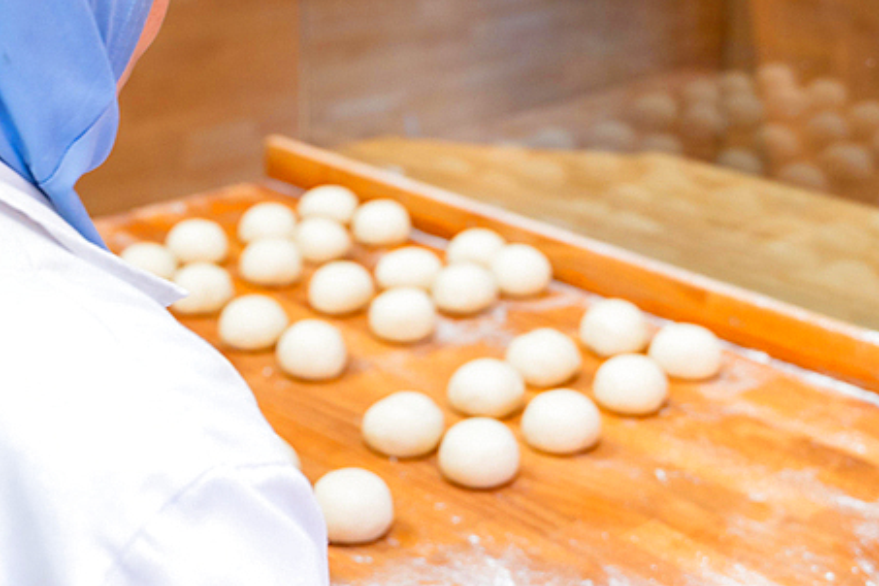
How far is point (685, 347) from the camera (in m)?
1.758
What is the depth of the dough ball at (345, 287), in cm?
193.9
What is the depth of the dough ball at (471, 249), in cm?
208.0
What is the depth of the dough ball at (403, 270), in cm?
201.2
